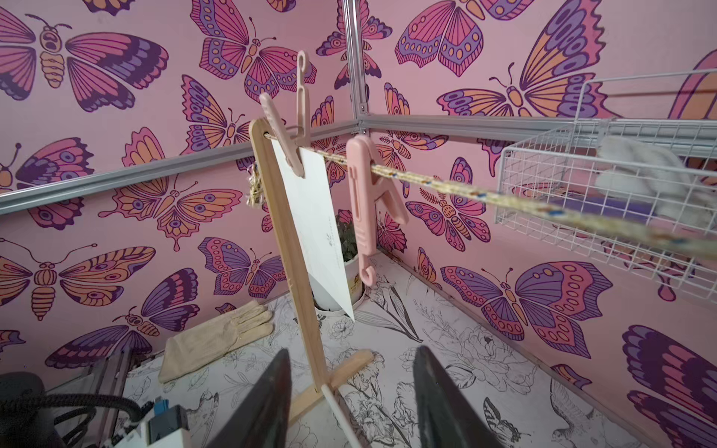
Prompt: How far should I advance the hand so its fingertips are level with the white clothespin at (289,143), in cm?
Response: About 12.1 centimeters

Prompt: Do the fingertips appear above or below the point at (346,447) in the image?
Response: Above

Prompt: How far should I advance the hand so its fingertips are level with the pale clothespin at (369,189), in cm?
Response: About 5.5 centimeters

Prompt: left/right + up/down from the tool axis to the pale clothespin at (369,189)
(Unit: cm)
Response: 0.8 centimeters right, 4.5 centimeters up

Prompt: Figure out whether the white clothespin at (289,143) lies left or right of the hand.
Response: Left

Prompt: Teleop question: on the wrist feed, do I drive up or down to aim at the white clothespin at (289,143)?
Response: Up

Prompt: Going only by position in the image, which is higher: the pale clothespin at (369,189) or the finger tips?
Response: The pale clothespin at (369,189)

